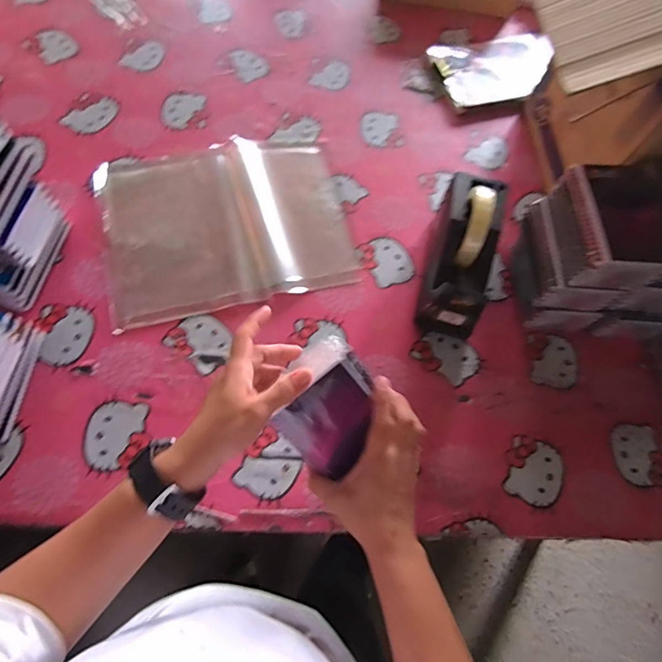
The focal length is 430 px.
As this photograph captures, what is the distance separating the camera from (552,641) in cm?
119.4

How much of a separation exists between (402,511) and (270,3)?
3.024 feet

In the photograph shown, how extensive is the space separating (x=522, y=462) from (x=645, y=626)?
114.7 centimetres

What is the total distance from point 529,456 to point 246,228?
0.48 m

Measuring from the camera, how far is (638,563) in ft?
4.08

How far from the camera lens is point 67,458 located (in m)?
0.49

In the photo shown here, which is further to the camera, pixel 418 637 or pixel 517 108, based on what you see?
pixel 517 108

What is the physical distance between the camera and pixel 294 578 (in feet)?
3.93

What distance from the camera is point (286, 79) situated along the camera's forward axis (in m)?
0.75

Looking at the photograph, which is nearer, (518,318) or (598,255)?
(598,255)

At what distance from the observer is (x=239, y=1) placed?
820 millimetres

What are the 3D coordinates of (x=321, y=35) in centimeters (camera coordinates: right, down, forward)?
(-1.8, -54.7, 79.9)

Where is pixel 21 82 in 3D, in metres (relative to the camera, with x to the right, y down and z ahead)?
(-0.495, -0.397, 0.690)

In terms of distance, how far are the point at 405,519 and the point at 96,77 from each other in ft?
2.61

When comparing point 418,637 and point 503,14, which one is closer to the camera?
point 418,637

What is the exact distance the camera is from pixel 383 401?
39.5 cm

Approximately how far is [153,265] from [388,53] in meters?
0.60

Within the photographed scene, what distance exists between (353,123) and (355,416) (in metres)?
0.53

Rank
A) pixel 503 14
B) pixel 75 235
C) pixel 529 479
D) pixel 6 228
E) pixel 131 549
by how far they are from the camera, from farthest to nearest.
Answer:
pixel 503 14
pixel 75 235
pixel 529 479
pixel 6 228
pixel 131 549

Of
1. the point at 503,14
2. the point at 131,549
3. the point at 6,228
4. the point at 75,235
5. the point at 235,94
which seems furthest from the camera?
the point at 503,14

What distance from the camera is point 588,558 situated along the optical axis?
4.099 ft

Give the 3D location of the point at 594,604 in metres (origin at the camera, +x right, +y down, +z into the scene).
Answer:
(0.745, 0.772, 1.219)

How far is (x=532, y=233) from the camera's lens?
0.56 meters
